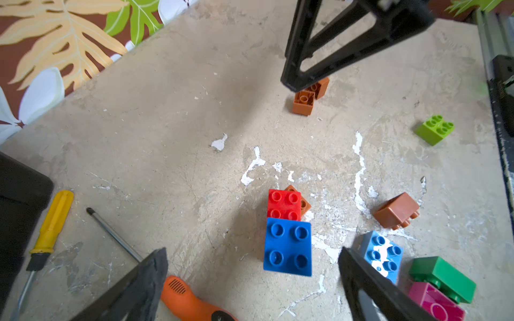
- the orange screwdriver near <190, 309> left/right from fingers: left: 2.4 in
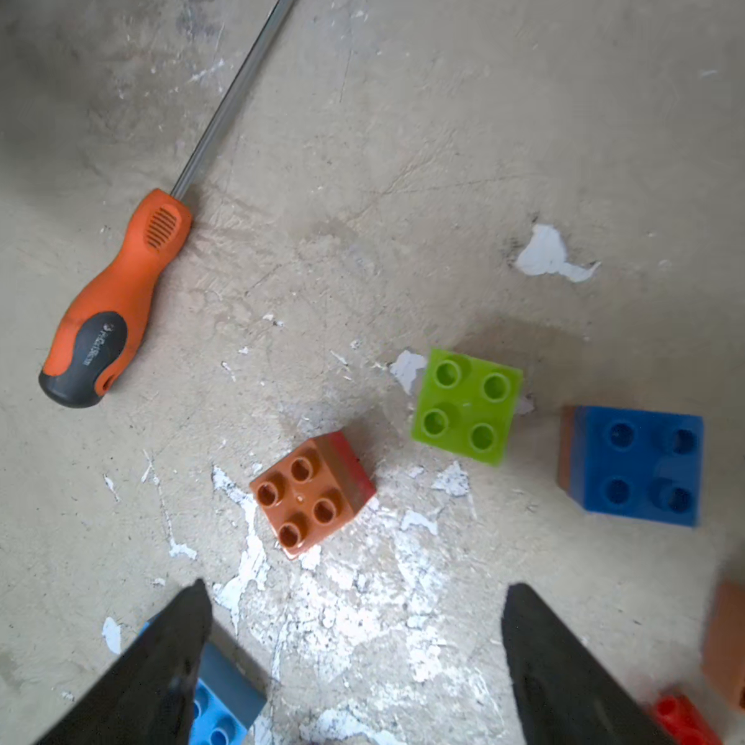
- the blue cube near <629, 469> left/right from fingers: right: 3.4 in
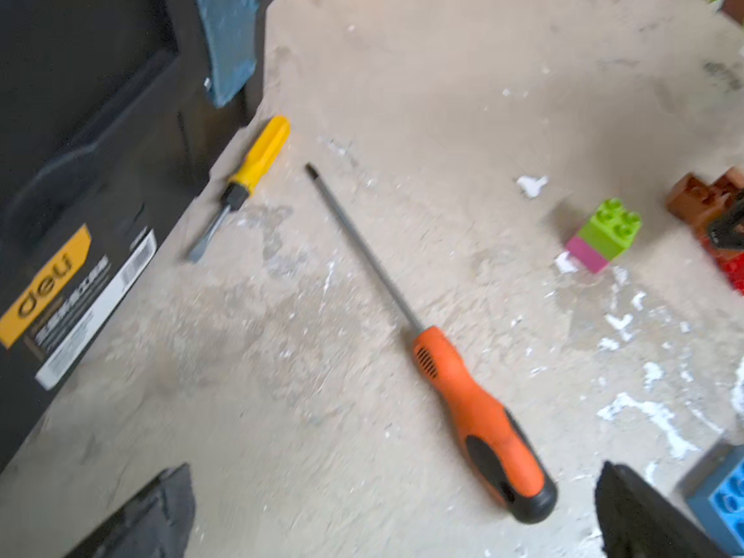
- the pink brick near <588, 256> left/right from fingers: right: 5.8 in
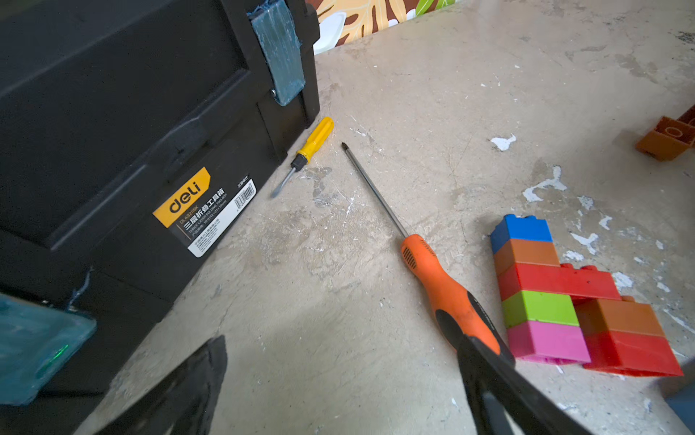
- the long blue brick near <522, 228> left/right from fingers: right: 5.6 in
